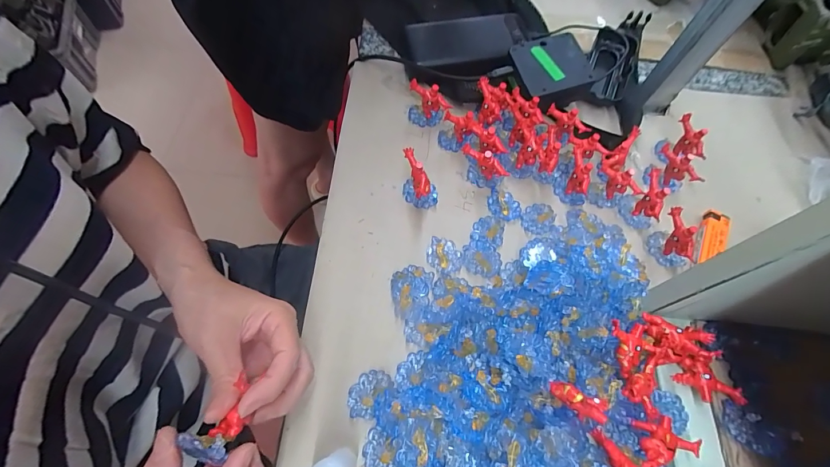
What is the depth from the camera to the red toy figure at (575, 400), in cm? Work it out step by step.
Edge pixels: (549, 388), (607, 416)
True size across the line of sight ≈ 4.5 cm
Size in the image = √((607 - 549)² + (416 - 388)²) = 64 px
Focal length ≈ 370 px
Distance from the camera = focal length · true size / size in the image = 370 · 4.5 / 64 = 26.0 cm
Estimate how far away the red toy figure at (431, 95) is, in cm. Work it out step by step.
Edge pixels: (412, 79), (445, 116)
True size across the line of sight ≈ 5.5 cm
Size in the image = √((445 - 412)² + (116 - 79)²) = 50 px
Distance from the camera = focal length · true size / size in the image = 370 · 5.5 / 50 = 40.7 cm
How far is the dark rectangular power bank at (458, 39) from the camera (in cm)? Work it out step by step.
Edge pixels: (409, 47), (522, 33)
True size across the line of sight ≈ 14.0 cm
Size in the image = √((522 - 409)² + (47 - 33)²) = 114 px
Distance from the camera = focal length · true size / size in the image = 370 · 14.0 / 114 = 45.4 cm
